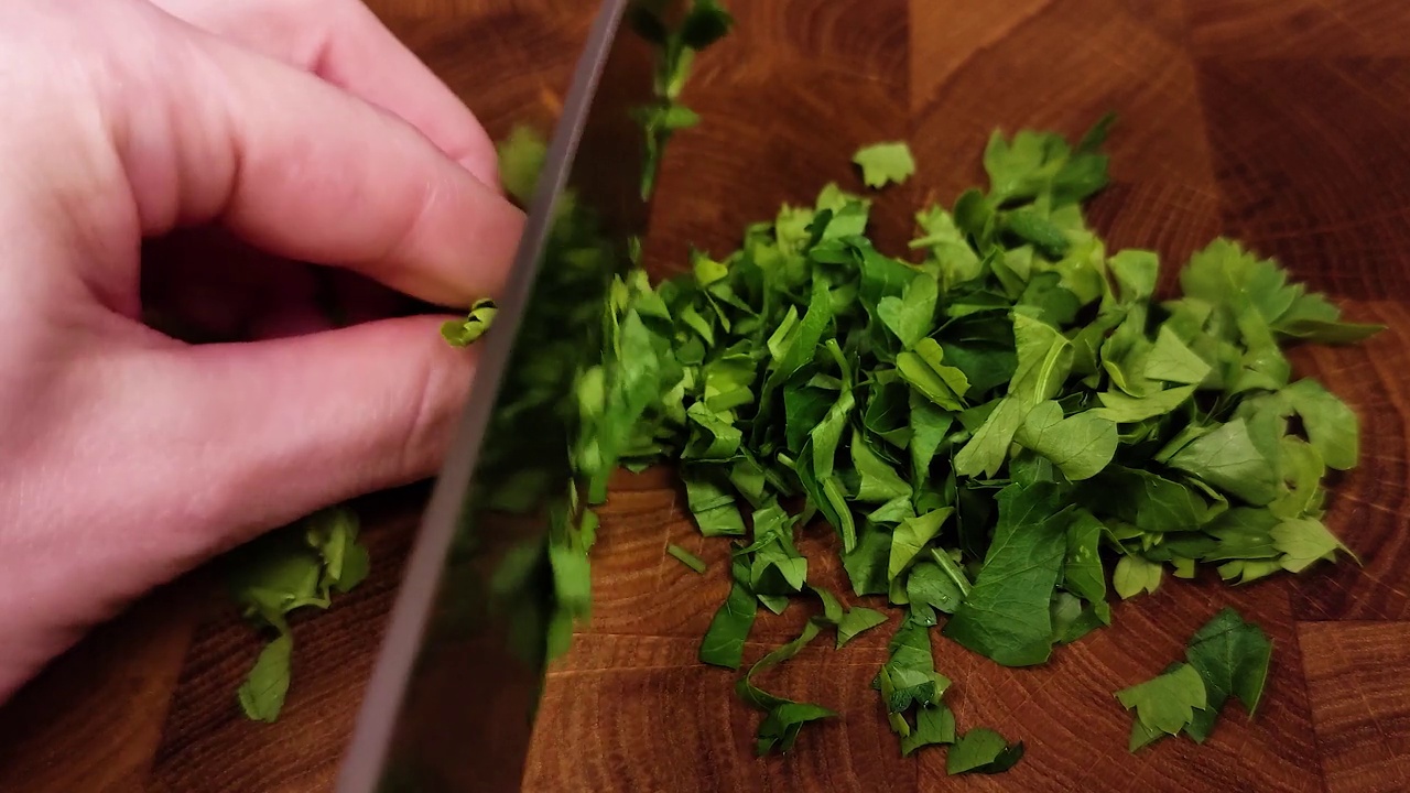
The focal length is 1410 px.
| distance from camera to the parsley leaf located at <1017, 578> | 233 mm |
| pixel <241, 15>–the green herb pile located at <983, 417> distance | 144 mm |
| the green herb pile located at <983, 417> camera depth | 243 mm |
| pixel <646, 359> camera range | 248 mm |
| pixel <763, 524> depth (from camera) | 243 mm |
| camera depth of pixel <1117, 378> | 244 mm |
